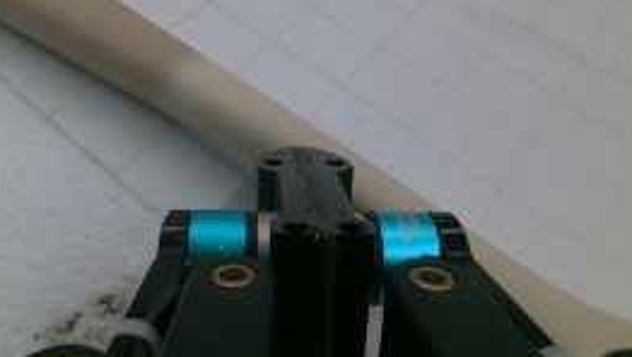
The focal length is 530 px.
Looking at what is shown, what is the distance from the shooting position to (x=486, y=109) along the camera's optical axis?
0.481ft

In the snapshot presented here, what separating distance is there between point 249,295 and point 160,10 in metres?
0.108

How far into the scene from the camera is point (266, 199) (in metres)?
0.094

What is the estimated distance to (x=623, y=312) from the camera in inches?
4.42

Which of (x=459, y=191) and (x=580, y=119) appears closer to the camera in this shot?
(x=459, y=191)

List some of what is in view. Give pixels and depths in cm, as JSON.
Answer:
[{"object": "spoon", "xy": [97, 42], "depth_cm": 11.0}]

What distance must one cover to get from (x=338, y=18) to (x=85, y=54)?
74mm

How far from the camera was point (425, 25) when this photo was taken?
0.161 metres

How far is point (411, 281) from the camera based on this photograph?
2.76 inches

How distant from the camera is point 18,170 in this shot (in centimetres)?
11.1

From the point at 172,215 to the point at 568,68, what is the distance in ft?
0.424

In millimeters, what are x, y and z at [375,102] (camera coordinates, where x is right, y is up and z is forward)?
(15, 20, 141)

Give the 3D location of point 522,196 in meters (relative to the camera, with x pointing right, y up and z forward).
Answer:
(0.049, -0.004, 0.133)

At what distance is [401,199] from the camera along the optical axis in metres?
0.105

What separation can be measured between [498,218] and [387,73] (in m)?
0.048

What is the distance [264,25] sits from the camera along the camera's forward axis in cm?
14.9

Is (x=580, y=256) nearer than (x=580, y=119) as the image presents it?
Yes

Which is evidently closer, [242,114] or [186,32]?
[242,114]
